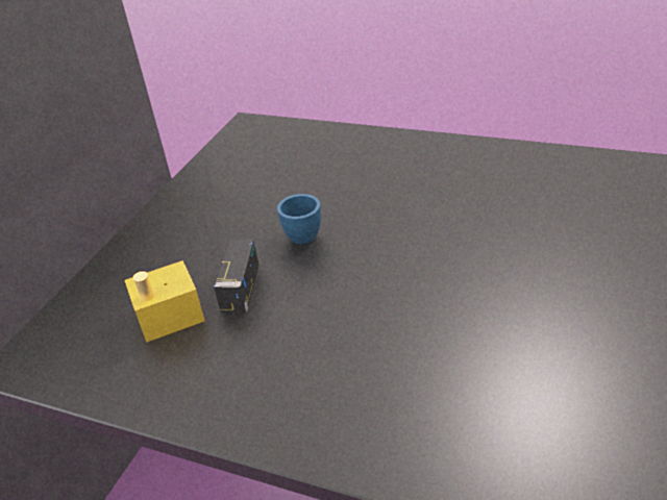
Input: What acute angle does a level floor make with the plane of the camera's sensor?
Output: about 52 degrees
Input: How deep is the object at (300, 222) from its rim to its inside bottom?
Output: about 5.3 cm
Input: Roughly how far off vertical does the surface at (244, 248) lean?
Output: about 89 degrees
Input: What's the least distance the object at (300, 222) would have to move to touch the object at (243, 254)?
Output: about 6.1 cm
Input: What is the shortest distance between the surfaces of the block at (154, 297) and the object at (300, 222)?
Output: about 16.9 cm
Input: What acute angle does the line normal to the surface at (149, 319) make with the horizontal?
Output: about 0 degrees
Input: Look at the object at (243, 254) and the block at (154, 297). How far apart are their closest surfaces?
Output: about 2.5 cm
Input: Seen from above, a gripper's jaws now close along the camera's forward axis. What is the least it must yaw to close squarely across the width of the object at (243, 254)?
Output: about 85 degrees
